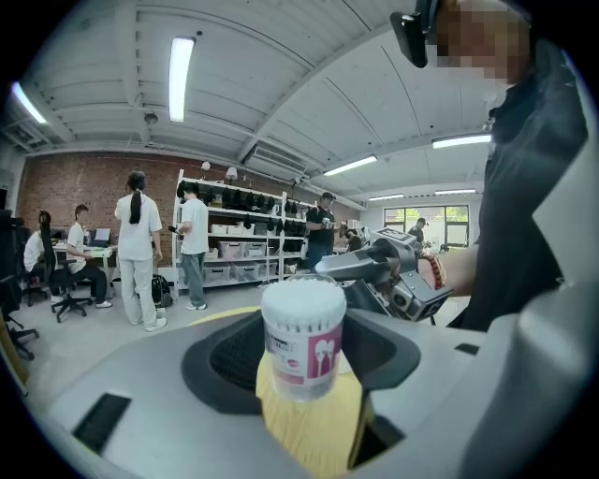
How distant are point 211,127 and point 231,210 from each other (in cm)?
159.2

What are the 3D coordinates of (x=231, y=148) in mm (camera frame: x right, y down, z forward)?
(-1471, -2026, 2572)

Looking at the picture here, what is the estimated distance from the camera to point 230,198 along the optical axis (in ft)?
7.449

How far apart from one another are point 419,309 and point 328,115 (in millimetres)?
2586

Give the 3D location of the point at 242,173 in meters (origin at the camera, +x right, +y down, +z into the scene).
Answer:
(-1.300, -1.563, 2.939)

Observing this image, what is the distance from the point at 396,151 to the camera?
2.043m

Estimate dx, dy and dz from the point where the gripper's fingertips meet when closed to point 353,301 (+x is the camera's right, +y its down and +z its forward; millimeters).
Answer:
(81, 46, 105)

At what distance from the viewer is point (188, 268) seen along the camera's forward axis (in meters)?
1.463

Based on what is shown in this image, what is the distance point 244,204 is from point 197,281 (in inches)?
60.07

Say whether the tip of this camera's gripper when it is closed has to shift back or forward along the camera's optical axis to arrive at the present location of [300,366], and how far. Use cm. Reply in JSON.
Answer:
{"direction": "back", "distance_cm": 4.0}

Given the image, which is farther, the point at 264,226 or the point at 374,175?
the point at 374,175

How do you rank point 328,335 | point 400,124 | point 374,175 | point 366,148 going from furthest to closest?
point 374,175 > point 366,148 > point 400,124 > point 328,335

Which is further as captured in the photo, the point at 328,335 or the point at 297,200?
the point at 297,200

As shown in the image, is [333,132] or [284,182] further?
[284,182]

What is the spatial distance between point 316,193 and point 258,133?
8.798ft

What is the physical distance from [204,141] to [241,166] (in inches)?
37.48

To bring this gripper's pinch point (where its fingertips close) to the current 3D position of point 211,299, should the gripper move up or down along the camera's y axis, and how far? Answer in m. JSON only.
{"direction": "down", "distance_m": 0.842}

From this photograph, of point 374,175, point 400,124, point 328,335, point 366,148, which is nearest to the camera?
point 328,335

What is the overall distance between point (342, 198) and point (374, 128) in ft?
9.734

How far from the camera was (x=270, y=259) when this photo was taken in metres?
2.903

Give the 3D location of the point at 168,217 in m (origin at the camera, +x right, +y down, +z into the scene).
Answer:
(-2.444, -0.447, 2.053)

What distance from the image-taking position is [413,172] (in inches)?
114.44

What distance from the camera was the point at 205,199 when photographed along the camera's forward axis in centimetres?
201.7

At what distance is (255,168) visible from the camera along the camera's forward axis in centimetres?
303.0

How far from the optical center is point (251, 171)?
2996mm

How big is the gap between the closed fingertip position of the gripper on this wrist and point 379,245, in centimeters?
16.1

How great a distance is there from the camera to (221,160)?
252.9 centimetres
